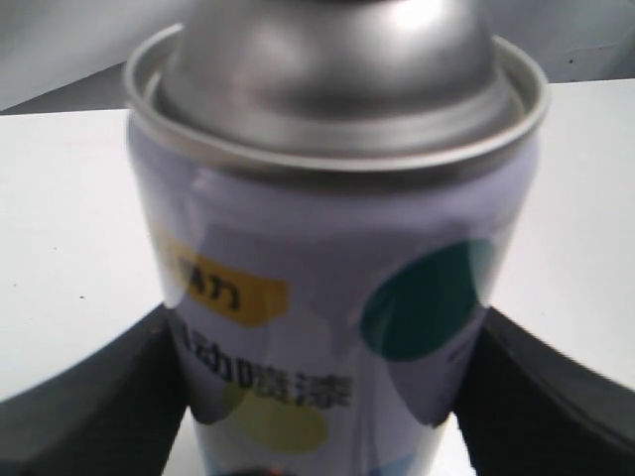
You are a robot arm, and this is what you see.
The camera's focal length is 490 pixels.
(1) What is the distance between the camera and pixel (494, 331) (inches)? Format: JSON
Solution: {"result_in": 3.8}
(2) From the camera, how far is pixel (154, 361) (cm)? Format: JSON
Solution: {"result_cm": 9.4}
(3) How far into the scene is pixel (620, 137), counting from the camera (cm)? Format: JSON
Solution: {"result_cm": 36.7}
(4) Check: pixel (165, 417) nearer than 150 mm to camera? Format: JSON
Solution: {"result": true}
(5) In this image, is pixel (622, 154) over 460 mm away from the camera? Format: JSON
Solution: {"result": false}
